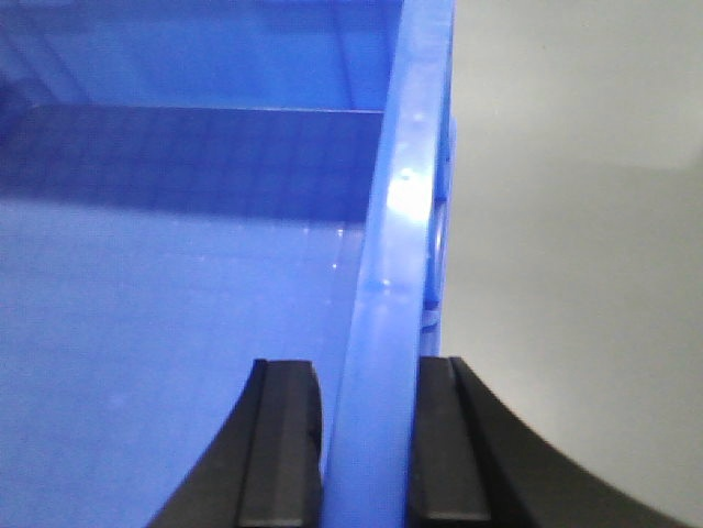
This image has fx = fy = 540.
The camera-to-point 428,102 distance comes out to 166 mm.
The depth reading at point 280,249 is 317 mm.
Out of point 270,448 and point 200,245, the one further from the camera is point 200,245.
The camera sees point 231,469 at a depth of 81 mm.
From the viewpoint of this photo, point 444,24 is 193 mm away.
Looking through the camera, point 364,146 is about 351 mm away.
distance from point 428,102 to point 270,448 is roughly 116 mm
